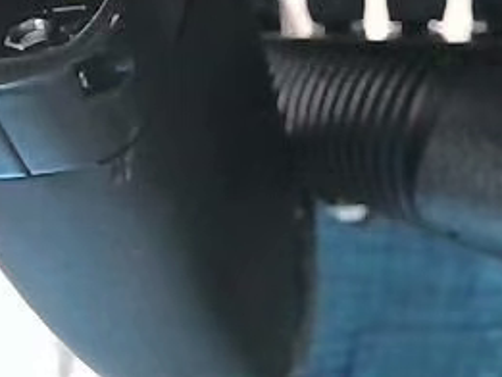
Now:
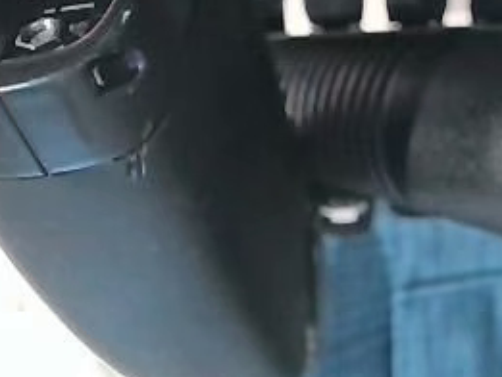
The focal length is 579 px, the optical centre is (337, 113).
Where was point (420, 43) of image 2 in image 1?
on the gripper
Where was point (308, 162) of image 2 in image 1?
on the gripper
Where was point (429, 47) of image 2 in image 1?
on the gripper
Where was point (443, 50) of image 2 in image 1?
on the gripper
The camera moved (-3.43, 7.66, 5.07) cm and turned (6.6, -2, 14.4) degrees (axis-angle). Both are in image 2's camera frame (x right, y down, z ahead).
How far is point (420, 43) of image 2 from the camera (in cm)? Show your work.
Same point in image 1: it moves with the camera, so can't triangulate
Estimated depth ≈ 10.2 cm
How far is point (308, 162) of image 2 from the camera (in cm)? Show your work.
Same point in image 1: it moves with the camera, so can't triangulate
Estimated depth ≈ 10.2 cm
